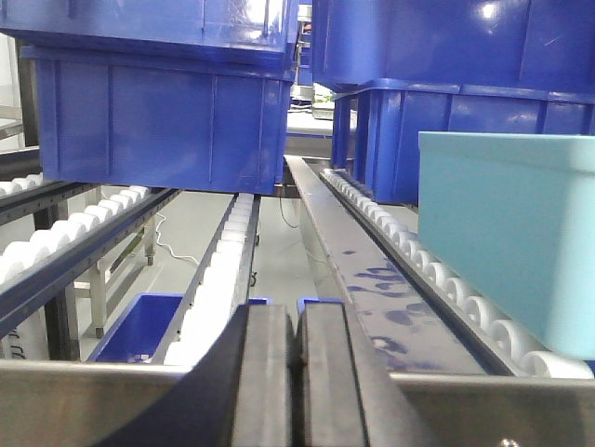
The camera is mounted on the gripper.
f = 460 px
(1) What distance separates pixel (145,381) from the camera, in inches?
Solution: 6 inches.
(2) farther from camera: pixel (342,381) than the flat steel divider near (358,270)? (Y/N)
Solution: N.
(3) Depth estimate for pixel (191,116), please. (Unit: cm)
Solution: 62 centimetres.
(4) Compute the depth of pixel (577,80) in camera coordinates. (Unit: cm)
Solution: 73 centimetres.
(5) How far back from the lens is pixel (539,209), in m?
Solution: 0.25 metres.
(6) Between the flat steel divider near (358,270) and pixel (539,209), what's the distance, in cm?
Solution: 14 centimetres.
